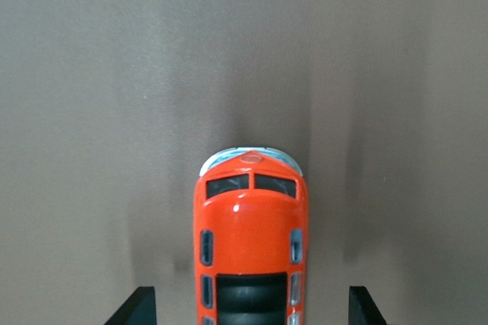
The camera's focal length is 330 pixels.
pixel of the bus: x=252, y=233
